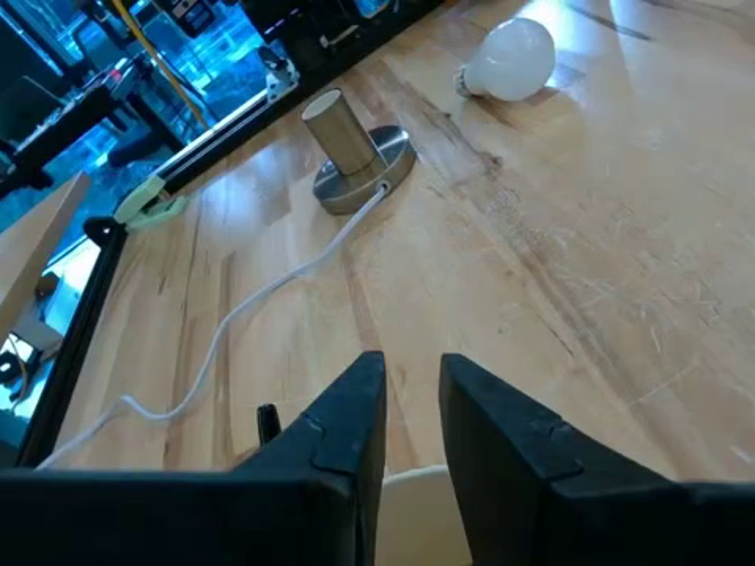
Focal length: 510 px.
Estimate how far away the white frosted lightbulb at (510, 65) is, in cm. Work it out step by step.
Actual size ≈ 5.9 cm
Endpoints: (480, 42), (539, 89)
Size in the image = √((539 − 480)² + (89 − 42)²) = 75 px
Distance from the camera = focal length × actual size / size in the image = 510 × 5.9 / 75 = 40.1 cm
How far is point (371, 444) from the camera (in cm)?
7.3
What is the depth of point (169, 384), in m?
0.411
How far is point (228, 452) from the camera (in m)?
0.320
